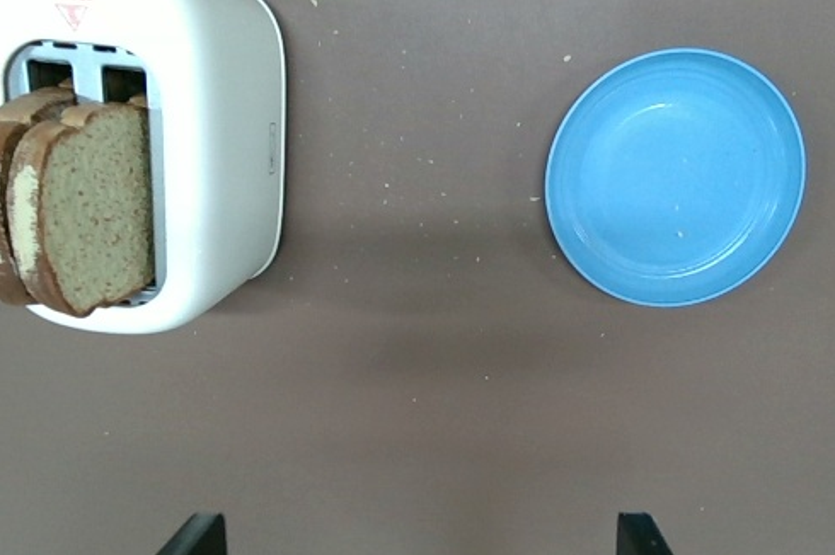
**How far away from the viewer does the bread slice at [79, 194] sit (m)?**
0.333 metres

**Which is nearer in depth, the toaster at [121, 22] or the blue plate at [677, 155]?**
the toaster

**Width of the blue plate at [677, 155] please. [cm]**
19.7 centimetres

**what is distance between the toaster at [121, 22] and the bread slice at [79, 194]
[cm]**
9.6 centimetres

